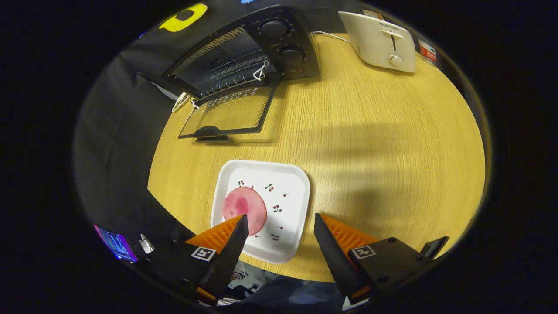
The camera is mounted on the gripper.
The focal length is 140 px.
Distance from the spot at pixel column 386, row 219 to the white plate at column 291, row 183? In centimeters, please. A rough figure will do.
Close to 14 centimeters.
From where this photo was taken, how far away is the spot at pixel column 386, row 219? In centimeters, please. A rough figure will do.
Around 13 centimeters.
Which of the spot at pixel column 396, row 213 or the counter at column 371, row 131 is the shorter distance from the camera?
I'd say the spot at pixel column 396, row 213.
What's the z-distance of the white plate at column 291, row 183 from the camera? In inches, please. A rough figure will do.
About 7 inches from the camera.
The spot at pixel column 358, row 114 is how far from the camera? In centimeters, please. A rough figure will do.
Close to 17 centimeters.
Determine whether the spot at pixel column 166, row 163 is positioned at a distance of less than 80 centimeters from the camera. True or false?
true
